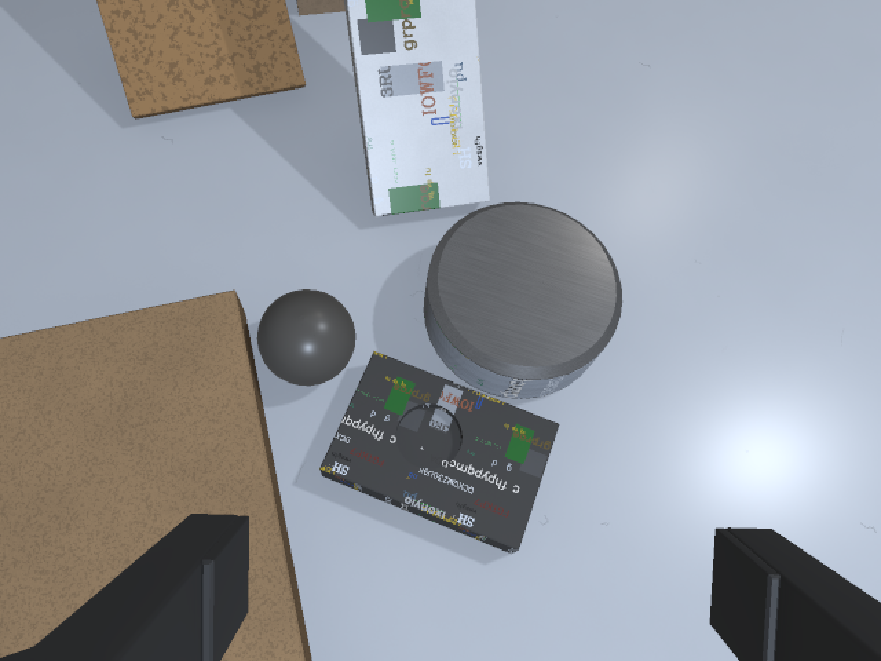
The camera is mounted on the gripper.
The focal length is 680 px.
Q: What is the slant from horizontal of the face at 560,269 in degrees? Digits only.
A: 0
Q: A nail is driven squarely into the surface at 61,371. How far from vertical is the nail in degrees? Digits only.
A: 0
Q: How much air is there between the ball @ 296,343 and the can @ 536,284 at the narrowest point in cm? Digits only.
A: 3.2
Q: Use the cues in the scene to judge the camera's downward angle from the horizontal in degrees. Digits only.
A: 67
